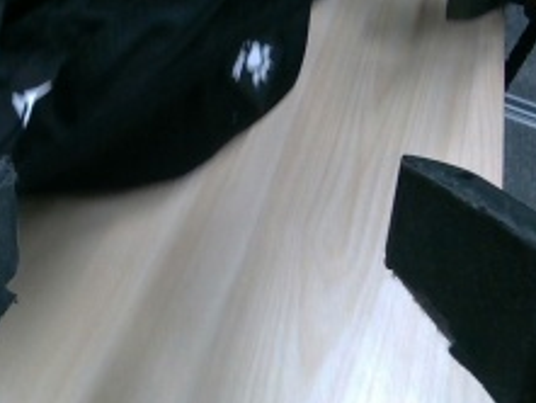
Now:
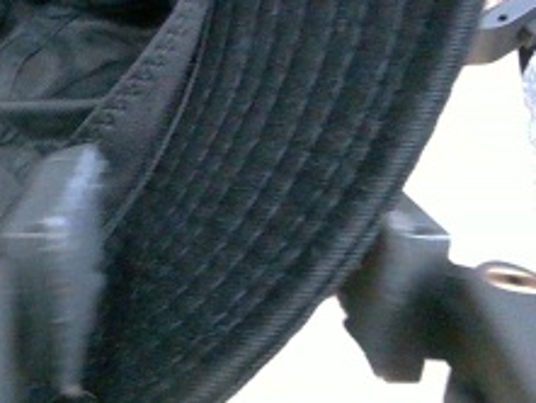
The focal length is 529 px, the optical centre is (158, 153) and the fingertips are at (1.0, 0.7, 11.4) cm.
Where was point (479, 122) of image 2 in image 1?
[467, 85]
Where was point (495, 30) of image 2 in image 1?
out of view
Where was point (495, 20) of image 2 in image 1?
out of view
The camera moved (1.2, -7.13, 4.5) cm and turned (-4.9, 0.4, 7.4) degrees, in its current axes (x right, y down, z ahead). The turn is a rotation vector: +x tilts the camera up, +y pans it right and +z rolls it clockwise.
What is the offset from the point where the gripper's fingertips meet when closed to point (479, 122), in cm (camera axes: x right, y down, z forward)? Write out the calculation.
Match in image 1: (467, 85)
Lens distortion: small
Without the rotation = (467, 85) rotated by (4.9, -0.4, -7.4) degrees = (453, -1)
Shift in y = -1 − 122 = -123 px
Pixels from centre = -1 − 153 = -154 px
Depth = (focal length × move down − pixels from centre × move ahead) / shift = (529 × (-7.13) − (-154) × 4.5) / (-123) = (-3771.77 − (-693)) / (-123) = -3078.77 / (-123) = 25.0 cm
Right of the camera = (x − centre x) × depth / focal length = (479 − 158) × 25.0 / 529 = 15.2 cm
Down from the camera = (y − centre y) × depth / focal length = (122 − 153) × 25.0 / 529 = -1.5 cm
Offset = (right, down, depth) − fingertips = (15.2, -1.5, 25.0) − (1.0, 0.7, 11.4) = (14.2, -2.2, 13.6) cm
Is that point where the fingertips would close? no
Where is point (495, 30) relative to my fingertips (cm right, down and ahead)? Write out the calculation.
Match in image 1: out of view, so can't triangulate
Depth by eye ≈ 19.3 cm
Right of the camera ≈ 12.5 cm
Down from the camera ≈ -4.5 cm
Offset = (right, down, depth) − fingertips = (12.5, -4.5, 19.3) − (1.0, 0.7, 11.4) = (11.5, -5.2, 7.9) cm
Is that point where the fingertips would close? no
